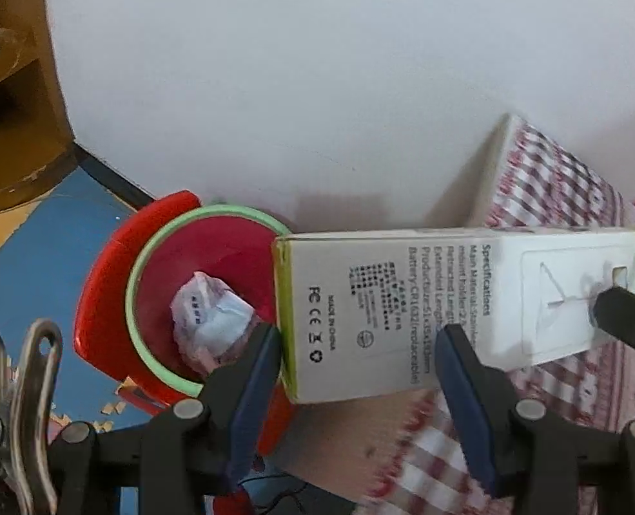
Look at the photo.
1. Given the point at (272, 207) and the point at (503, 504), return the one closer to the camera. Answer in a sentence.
Comparing how far the point at (272, 207) and the point at (503, 504) are from the camera, the nearer is the point at (503, 504).
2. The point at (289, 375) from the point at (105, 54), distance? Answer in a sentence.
As the crow flies, the point at (289, 375) to the point at (105, 54) is 27.7 inches.
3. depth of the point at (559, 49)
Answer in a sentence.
The distance between the lens and the point at (559, 49) is 10.6 inches.
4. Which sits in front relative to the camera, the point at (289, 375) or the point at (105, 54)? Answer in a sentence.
Weighing the point at (289, 375) against the point at (105, 54) for camera distance, the nearer is the point at (289, 375).
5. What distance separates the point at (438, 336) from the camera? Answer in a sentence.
In this image, the depth of the point at (438, 336) is roughly 4.3 inches.
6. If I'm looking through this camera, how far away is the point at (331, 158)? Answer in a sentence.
Looking through the camera, the point at (331, 158) is about 20.6 inches away.
